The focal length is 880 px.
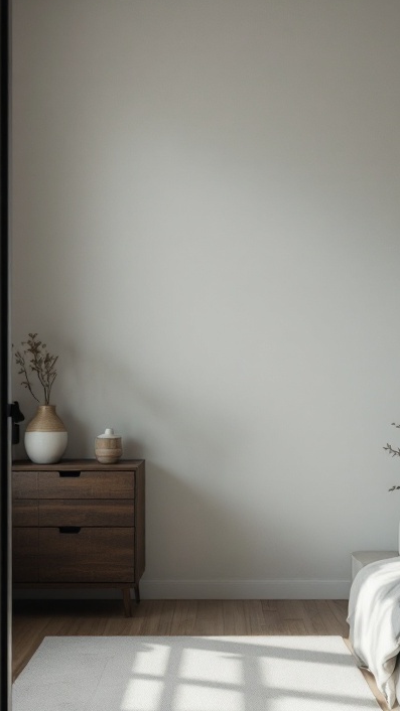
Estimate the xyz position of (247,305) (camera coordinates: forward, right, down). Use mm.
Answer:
(4446, 240, -252)

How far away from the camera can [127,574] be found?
401 cm

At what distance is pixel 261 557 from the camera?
4.42 meters

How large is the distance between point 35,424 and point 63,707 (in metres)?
1.53

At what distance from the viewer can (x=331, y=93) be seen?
4.45 meters

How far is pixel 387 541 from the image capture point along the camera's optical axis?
14.4ft

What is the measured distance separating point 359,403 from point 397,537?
2.33ft

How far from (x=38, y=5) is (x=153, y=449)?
230 centimetres

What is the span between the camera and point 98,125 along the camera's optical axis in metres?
4.48

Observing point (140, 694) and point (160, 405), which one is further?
point (160, 405)

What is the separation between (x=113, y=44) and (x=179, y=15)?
364 millimetres

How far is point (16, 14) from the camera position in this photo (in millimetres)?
4465

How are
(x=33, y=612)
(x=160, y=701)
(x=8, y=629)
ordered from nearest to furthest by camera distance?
(x=8, y=629) → (x=160, y=701) → (x=33, y=612)

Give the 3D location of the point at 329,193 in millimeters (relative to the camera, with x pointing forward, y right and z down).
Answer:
(4448, 658, -817)

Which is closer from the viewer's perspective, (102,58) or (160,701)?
(160,701)

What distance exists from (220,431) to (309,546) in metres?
0.74

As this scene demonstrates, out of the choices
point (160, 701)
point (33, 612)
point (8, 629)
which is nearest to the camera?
point (8, 629)

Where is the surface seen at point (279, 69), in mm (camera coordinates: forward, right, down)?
(4457, 402, -1436)

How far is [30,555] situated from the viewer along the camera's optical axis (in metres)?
4.01

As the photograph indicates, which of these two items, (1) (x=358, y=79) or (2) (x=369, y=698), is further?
(1) (x=358, y=79)

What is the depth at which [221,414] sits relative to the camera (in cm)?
444

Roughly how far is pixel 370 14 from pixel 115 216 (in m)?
1.63

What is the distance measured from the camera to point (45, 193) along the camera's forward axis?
14.6 ft
